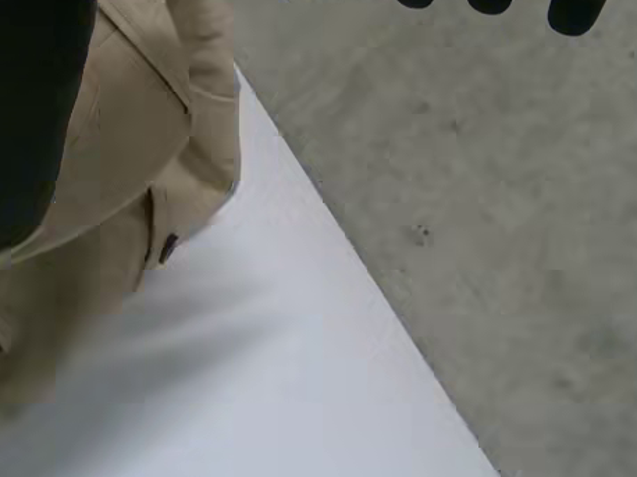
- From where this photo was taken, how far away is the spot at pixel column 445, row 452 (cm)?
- 48.3 centimeters
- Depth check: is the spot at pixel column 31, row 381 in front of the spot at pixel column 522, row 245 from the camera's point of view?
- Yes
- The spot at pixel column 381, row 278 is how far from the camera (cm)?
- 61.6 centimeters
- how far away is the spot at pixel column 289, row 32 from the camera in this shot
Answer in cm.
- 64.3 centimeters
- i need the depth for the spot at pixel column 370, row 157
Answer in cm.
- 61.6 centimeters
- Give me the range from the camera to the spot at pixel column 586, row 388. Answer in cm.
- 54.9 centimeters
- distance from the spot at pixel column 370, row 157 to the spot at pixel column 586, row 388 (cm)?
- 32.2 centimeters
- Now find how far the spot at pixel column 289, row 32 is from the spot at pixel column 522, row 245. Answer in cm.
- 36.1 centimeters
